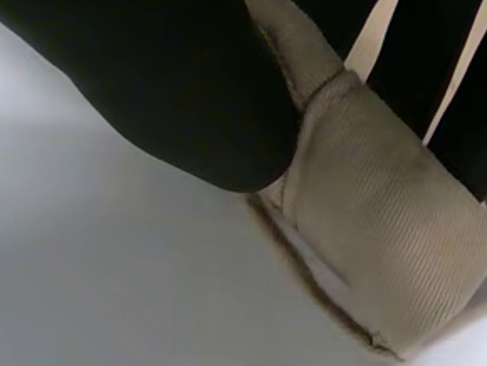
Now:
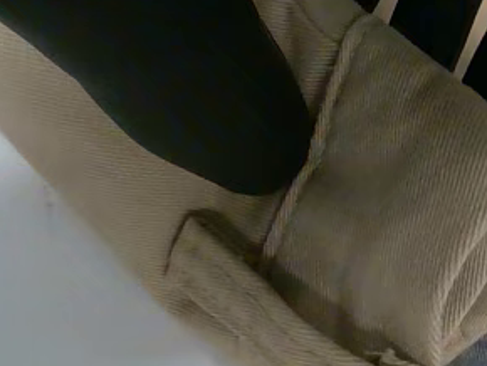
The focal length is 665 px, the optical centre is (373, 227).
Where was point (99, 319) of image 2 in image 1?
out of view
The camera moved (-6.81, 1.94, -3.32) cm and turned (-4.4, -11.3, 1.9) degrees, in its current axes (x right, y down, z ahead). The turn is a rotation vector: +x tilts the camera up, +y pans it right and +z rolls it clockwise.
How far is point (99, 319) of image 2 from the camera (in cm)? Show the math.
Match in image 1: out of view, so can't triangulate
Depth by eye ≈ 12.0 cm
